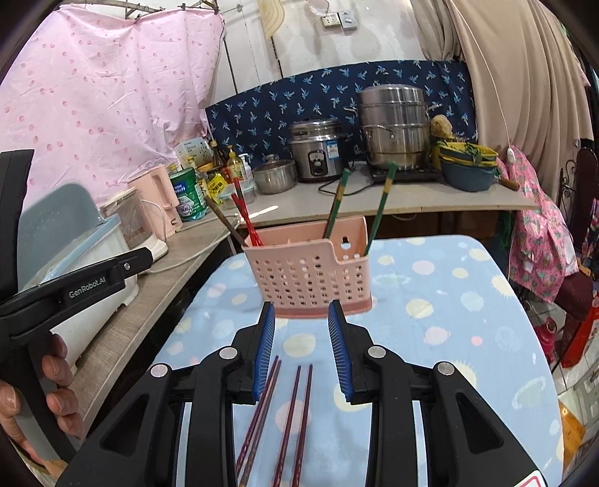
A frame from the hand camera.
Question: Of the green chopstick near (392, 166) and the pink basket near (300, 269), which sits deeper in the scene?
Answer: pink basket

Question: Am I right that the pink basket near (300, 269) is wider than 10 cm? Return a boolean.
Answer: True

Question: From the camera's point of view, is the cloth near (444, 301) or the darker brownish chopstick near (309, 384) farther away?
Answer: cloth

